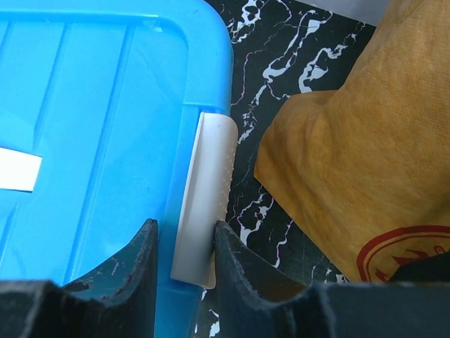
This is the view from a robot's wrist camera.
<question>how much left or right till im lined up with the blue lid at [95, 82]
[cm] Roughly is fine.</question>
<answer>left 5 centimeters</answer>
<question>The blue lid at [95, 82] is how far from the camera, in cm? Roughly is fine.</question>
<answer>18 centimeters</answer>
